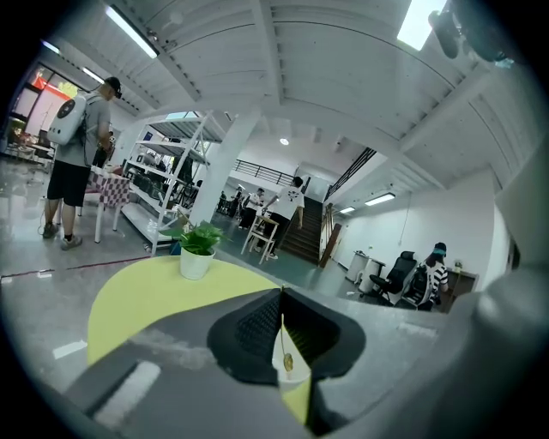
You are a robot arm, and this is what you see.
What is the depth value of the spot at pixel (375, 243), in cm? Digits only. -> 283.8
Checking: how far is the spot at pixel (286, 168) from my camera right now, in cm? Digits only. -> 630.1
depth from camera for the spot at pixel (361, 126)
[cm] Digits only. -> 140.4
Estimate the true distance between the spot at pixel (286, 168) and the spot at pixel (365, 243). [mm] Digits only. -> 4939
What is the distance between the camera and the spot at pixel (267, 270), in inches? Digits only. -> 69.0
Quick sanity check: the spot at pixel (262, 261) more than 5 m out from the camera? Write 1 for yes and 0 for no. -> 0
